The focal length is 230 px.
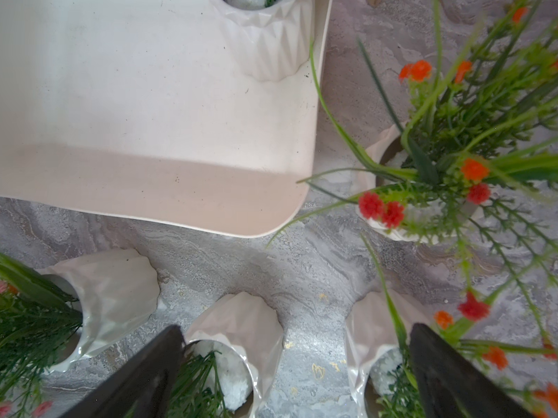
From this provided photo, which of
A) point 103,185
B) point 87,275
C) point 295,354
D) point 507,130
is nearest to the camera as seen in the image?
point 507,130

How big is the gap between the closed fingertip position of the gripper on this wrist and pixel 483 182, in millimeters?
108

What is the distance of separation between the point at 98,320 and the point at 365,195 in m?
0.24

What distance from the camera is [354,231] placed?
24.1 centimetres

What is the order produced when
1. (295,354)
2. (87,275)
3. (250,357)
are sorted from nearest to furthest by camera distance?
(250,357)
(87,275)
(295,354)

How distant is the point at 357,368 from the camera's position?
174 millimetres

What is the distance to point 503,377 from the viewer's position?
20.5 cm

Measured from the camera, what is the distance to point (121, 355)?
29.4cm

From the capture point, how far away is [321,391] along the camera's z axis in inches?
9.82

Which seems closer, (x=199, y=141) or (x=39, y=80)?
(x=199, y=141)

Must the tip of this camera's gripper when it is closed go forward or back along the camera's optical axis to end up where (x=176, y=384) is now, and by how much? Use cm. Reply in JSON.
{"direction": "forward", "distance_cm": 8.4}

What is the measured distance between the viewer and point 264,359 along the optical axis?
0.20 meters

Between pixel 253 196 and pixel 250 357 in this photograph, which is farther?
pixel 253 196

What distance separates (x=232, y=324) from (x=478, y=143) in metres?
0.20

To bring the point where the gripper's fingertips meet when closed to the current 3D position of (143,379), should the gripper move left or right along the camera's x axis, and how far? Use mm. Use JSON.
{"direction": "left", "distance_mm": 48}

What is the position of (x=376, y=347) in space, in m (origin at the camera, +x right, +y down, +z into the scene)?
(0.070, 0.093, 0.166)

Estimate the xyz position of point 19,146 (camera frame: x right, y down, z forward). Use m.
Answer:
(-0.308, -0.070, 0.298)

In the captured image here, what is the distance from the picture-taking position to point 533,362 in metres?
0.21

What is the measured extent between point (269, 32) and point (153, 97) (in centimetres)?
16.7

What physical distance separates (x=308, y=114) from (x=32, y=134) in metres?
0.34

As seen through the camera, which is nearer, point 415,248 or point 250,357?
point 250,357

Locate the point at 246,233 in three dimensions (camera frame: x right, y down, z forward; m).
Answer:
(-0.025, 0.018, 0.185)

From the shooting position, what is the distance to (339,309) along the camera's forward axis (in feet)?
0.80

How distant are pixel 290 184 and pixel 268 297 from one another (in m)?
0.12

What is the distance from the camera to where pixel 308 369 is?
0.25m

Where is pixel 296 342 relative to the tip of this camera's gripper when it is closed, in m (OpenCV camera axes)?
(0.014, 0.085, 0.158)

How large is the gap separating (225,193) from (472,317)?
0.23m
